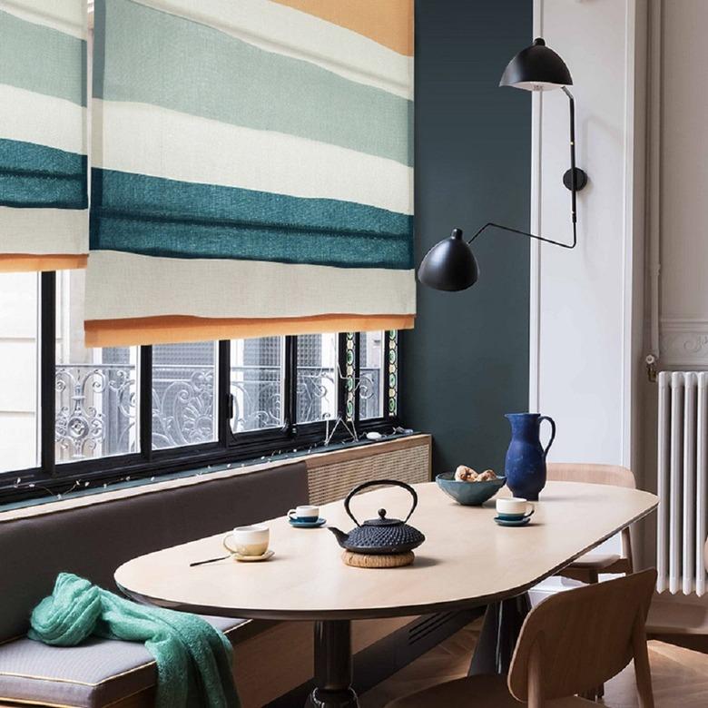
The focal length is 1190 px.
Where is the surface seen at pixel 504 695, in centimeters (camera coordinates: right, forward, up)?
(36, 286, -82)

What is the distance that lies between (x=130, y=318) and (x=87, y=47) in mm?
882

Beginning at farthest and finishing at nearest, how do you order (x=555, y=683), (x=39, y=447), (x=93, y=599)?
1. (x=39, y=447)
2. (x=93, y=599)
3. (x=555, y=683)

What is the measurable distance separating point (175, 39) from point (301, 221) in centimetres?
106

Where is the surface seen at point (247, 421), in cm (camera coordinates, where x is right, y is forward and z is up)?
(-45, 500, -28)

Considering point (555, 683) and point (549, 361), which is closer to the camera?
point (555, 683)

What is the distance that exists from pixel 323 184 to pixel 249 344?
0.77m

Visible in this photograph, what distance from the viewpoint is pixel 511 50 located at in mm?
5848

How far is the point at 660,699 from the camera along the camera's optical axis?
14.7 feet

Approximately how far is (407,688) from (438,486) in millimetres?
1127

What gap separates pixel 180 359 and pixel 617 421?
6.76 ft

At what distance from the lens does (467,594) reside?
2584 millimetres

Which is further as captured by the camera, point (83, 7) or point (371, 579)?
point (83, 7)

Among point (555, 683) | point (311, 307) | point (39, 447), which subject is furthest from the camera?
point (311, 307)

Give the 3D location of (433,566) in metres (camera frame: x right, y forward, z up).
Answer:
(0.19, 2.88, -0.51)

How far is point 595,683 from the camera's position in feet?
8.44

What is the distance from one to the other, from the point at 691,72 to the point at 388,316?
70.7 inches

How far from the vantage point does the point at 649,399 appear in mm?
5586

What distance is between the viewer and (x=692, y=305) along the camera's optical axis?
546 cm

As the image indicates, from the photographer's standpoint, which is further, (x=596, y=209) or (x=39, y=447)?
(x=596, y=209)

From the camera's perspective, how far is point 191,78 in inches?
168

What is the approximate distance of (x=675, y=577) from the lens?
5348 mm

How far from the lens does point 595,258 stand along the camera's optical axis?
545cm
